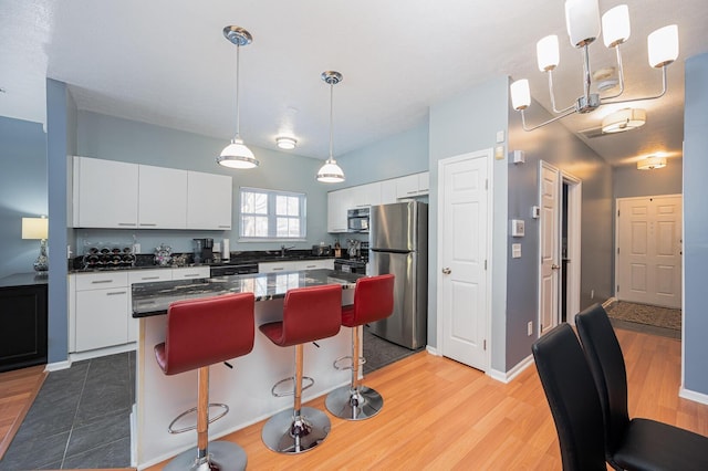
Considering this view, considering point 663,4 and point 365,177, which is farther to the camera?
point 365,177

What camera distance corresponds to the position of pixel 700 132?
7.37ft

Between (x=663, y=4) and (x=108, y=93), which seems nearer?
(x=663, y=4)

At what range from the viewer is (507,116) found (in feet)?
8.44

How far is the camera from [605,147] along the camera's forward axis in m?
4.55

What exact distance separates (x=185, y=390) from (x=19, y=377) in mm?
2248

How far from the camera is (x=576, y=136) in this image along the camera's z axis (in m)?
3.93

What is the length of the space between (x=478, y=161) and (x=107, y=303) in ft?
13.7

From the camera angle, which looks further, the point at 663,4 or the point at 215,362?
the point at 663,4

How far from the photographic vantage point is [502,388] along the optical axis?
98.0 inches

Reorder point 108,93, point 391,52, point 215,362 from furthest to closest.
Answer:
point 108,93 > point 391,52 > point 215,362

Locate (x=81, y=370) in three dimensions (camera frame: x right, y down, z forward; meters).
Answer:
(-2.65, 1.31, 2.78)

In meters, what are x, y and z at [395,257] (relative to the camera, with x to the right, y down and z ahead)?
(0.51, 0.26, 3.50)

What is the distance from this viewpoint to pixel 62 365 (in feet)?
9.25

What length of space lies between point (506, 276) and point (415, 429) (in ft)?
4.93

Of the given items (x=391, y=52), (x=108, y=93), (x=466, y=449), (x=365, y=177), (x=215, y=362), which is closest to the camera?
(x=215, y=362)

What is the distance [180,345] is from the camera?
1318mm

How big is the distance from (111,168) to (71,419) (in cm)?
262

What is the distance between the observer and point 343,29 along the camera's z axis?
80.9 inches

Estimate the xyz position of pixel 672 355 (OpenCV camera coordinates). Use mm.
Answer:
(3461, 1306, 3115)

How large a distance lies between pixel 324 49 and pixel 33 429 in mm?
3419

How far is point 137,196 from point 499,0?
4.12 meters

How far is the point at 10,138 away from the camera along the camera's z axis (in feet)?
11.6
